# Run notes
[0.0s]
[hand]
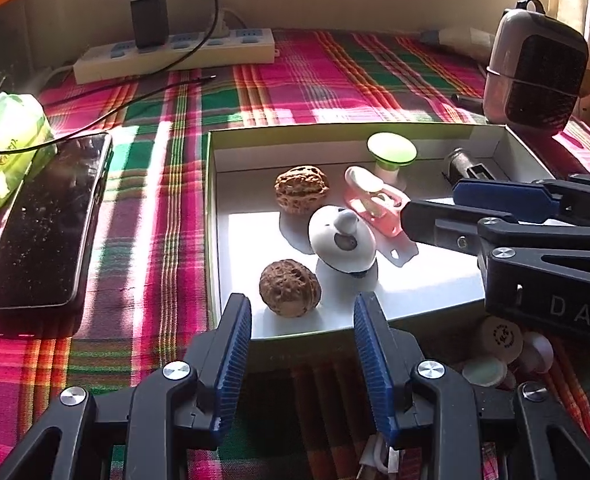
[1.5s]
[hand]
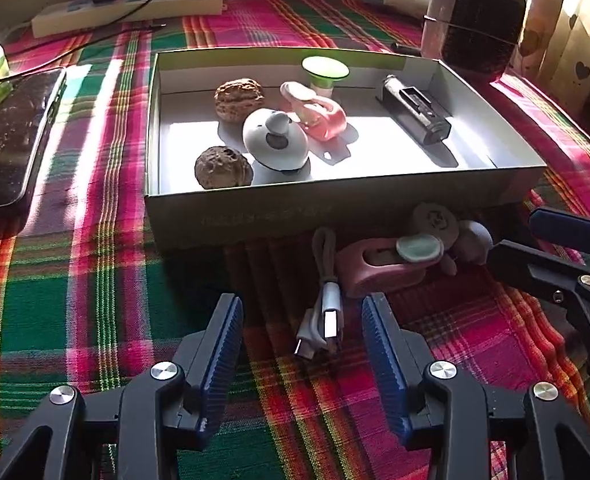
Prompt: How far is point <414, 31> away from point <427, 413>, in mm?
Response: 545 mm

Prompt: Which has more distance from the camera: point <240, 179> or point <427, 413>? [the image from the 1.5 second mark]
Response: Point <240, 179> is more distant.

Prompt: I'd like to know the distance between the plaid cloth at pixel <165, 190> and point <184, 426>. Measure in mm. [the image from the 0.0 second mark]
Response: It comes to 191 mm.

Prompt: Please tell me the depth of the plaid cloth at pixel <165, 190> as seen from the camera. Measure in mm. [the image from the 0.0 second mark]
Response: It's 231 mm away.

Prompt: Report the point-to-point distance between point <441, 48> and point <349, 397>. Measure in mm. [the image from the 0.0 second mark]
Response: Straight line: 539 mm.

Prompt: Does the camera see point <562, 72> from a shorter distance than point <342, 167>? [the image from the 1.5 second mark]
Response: no

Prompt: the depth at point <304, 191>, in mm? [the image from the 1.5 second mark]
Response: Somewhere near 147 mm.

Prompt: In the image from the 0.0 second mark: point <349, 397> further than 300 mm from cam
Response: no

